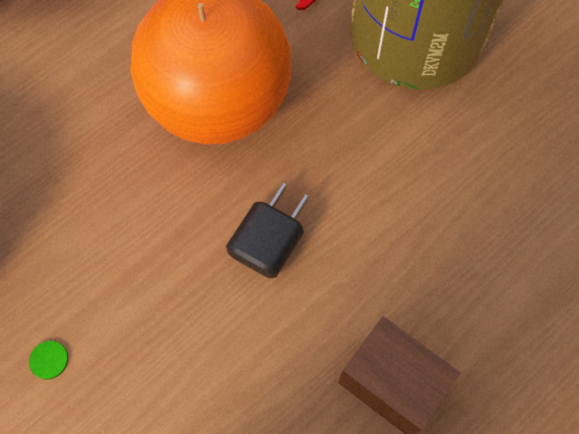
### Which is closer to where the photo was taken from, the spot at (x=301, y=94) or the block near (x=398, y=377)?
block near (x=398, y=377)

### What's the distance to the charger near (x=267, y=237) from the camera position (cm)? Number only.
35.3

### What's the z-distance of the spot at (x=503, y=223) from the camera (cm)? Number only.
37.2

